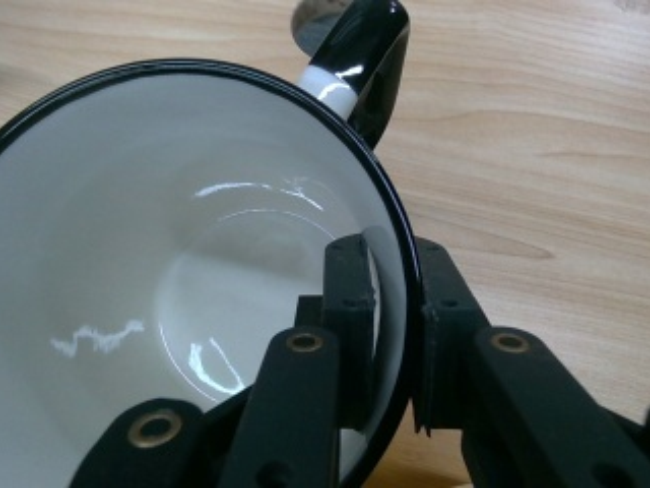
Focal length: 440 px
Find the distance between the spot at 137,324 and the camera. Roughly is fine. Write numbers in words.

fourteen centimetres

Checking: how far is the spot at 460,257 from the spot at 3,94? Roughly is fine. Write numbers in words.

twenty-two centimetres

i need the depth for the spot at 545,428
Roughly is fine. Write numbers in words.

five centimetres

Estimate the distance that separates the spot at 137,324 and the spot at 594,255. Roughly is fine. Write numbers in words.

eighteen centimetres

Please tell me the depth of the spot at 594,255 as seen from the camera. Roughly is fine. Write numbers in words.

eighteen centimetres

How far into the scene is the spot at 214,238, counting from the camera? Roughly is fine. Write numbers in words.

fourteen centimetres

